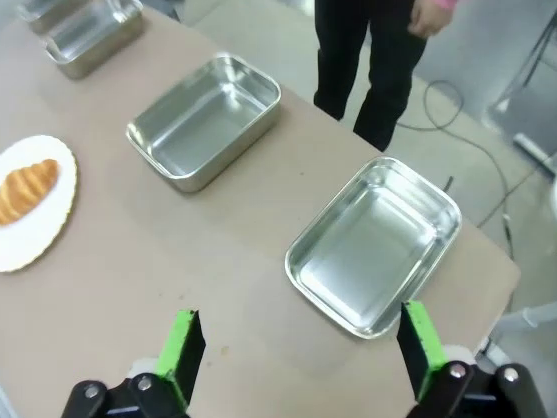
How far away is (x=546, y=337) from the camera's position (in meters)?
1.14

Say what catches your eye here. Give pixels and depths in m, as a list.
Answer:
- croissant (22,191): 0.418 m

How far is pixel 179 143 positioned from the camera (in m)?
0.48

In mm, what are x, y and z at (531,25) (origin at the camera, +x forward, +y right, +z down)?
(1938, 1855, -1363)

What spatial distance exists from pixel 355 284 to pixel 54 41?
671 mm

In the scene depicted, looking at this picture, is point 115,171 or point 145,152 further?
point 115,171

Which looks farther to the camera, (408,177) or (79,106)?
(79,106)

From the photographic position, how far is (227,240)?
42.0 cm

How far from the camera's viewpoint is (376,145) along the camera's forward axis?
135.1 centimetres

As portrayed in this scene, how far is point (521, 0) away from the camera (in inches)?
81.24

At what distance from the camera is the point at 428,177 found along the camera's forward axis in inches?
57.66

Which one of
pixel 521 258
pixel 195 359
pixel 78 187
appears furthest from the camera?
pixel 521 258

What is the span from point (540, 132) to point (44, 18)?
84.48 inches

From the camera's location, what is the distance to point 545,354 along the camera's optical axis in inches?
43.71

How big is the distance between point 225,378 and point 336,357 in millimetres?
121

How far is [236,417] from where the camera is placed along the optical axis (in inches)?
13.24

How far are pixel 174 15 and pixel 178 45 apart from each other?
101.0 cm

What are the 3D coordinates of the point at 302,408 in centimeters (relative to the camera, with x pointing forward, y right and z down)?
(33.9, 2.5, 20.9)
